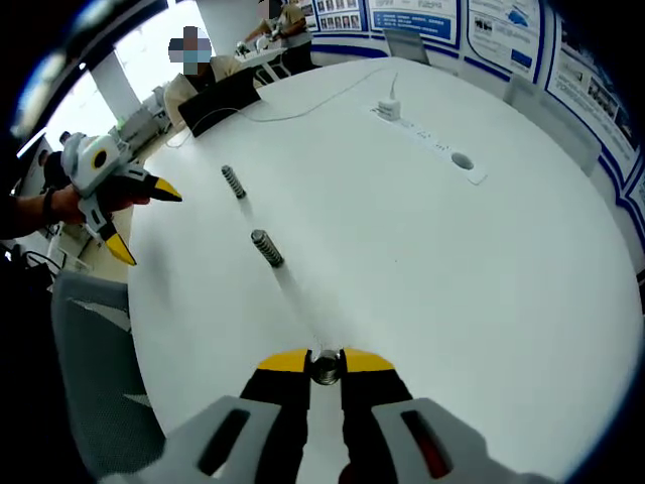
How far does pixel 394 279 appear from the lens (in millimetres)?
204

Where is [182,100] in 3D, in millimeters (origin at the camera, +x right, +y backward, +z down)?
(-629, -587, -654)

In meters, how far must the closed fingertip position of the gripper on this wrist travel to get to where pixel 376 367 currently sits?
0.050

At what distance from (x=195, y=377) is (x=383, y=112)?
19.82 inches

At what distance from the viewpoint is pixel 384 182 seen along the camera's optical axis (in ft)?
0.872

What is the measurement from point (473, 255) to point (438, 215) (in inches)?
2.56

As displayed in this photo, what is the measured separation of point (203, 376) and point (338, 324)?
0.166 m

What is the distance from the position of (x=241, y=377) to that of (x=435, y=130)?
0.482 metres

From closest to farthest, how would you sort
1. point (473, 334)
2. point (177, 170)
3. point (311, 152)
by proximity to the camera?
point (473, 334), point (311, 152), point (177, 170)

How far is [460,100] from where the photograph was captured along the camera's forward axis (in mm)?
391

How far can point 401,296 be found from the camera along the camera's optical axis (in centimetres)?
19.5

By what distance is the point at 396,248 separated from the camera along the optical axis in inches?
8.63

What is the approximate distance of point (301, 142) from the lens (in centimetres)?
33.4

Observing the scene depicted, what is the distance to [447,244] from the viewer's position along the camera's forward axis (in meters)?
0.212

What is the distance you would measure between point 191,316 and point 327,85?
2.091 feet

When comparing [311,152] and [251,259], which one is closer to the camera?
[251,259]

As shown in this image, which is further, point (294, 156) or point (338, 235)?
point (294, 156)

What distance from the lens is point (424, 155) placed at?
284 mm

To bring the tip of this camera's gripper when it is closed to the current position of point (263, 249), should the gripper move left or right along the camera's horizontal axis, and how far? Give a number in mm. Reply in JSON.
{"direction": "left", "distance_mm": 64}

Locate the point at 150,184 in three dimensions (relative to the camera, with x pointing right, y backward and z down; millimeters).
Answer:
(-239, -203, -89)

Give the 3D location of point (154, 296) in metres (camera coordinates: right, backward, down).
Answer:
(-0.254, -0.231, 0.069)

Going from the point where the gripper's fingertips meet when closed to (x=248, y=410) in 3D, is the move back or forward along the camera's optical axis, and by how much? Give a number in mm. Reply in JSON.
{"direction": "back", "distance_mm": 77}

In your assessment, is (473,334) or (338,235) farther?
(338,235)

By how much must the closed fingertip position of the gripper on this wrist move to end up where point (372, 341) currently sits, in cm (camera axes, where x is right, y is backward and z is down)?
(3.8, -5.4, 2.2)

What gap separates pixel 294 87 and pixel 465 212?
595mm

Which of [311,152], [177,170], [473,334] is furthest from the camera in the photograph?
[177,170]

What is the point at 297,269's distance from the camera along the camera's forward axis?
223mm
